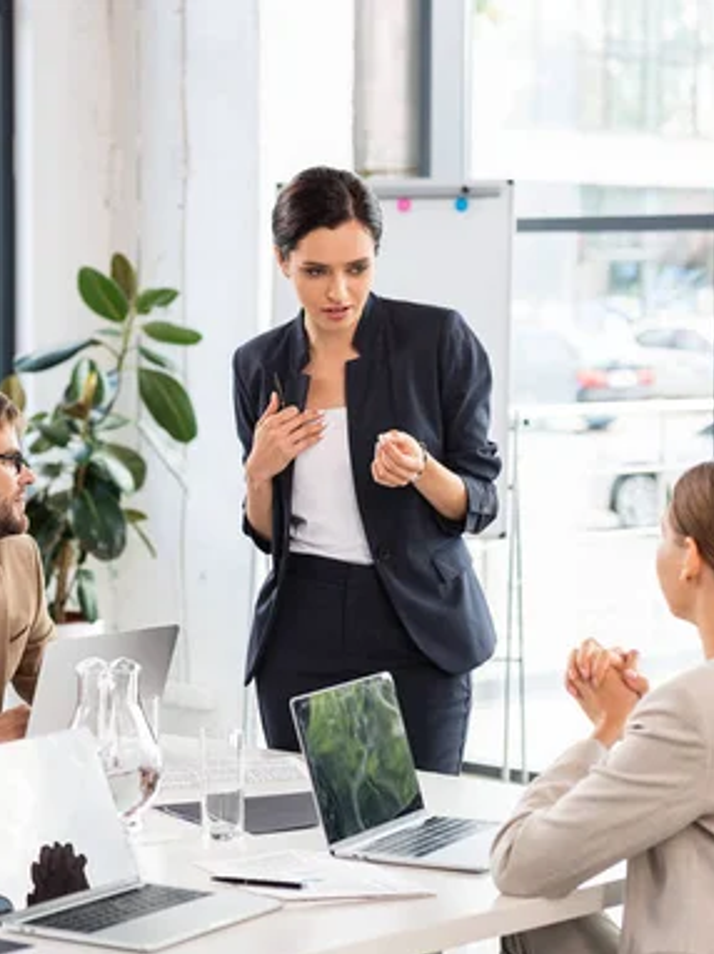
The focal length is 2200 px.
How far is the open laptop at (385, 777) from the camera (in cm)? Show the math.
Edge pixels: (320, 826), (499, 826)
Real size ≈ 23.8 cm
Size in pixels = 499 - 320 = 179 px
Depth = focal length × real size / size in pixels = 2200 × 23.8 / 179 = 292.5 cm
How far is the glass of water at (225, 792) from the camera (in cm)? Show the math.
Edge pixels: (225, 735), (225, 841)
Real size ≈ 14.2 cm
Size in pixels = 841 - 735 = 106 px
Depth = focal length × real size / size in pixels = 2200 × 14.2 / 106 = 294.7 cm
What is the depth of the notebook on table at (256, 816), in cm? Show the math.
Edge pixels: (156, 809), (312, 794)
Real size ≈ 22.3 cm
Size in pixels = √((312 - 156)² + (809 - 794)²) = 157 px
Depth = focal length × real size / size in pixels = 2200 × 22.3 / 157 = 312.5 cm
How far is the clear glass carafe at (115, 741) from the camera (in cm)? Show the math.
Edge pixels: (93, 657), (136, 828)
Real size ≈ 23.2 cm
Size in pixels = √((136 - 93)² + (828 - 657)²) = 176 px
Depth = focal length × real size / size in pixels = 2200 × 23.2 / 176 = 290.0 cm
